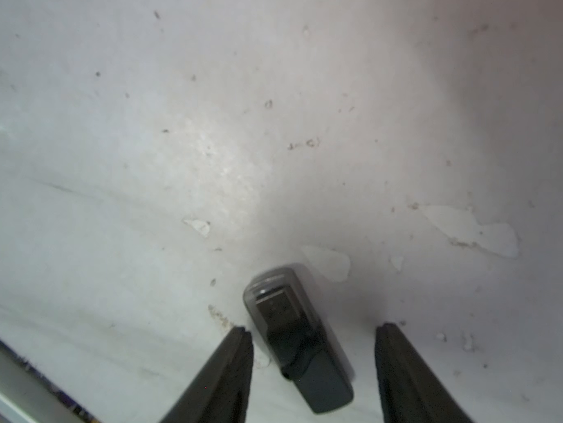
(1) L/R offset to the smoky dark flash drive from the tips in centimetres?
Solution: Left 0.8 centimetres.
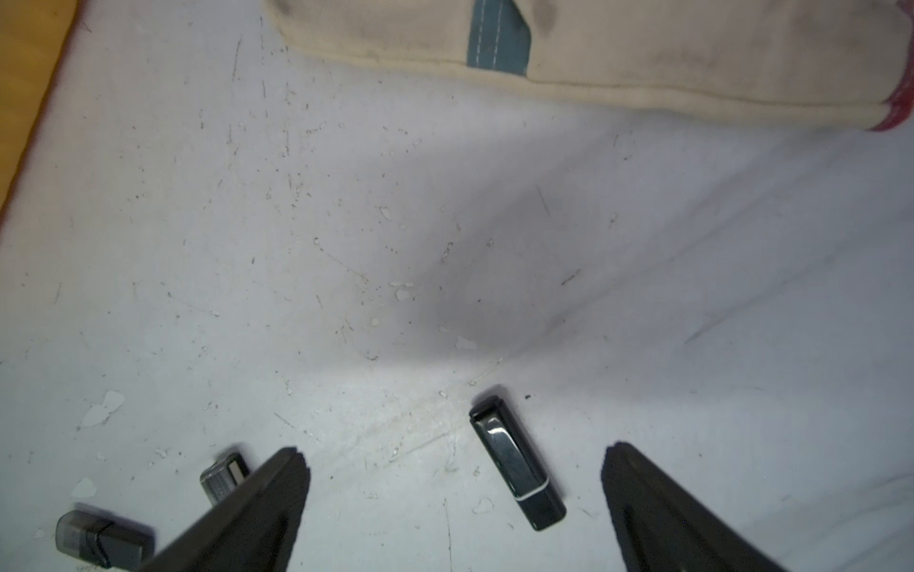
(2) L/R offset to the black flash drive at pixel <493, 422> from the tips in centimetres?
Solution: Right 1.7 centimetres.
